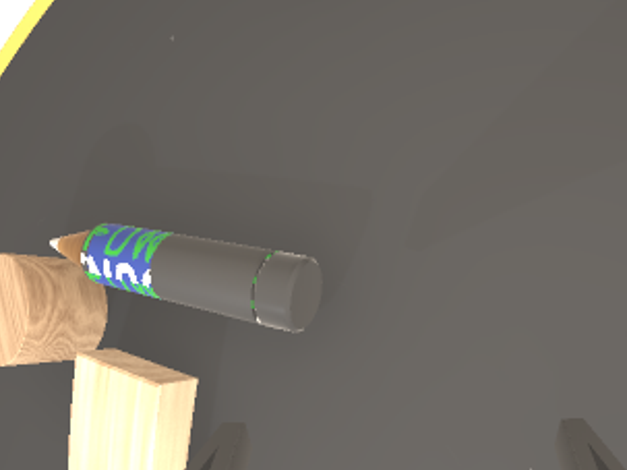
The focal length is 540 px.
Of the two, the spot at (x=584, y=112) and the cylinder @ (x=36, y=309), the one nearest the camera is the spot at (x=584, y=112).
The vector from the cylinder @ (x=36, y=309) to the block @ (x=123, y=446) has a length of 4.7 centimetres.
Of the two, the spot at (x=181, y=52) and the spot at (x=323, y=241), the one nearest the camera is the spot at (x=323, y=241).
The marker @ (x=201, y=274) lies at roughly 13.2 centimetres from the camera.
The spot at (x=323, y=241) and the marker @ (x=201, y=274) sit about 3.2 centimetres from each other.
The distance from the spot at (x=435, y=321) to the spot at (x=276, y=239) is 4.9 centimetres.
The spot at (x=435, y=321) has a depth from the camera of 12.5 centimetres.
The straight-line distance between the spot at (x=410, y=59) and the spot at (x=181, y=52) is 7.9 centimetres.
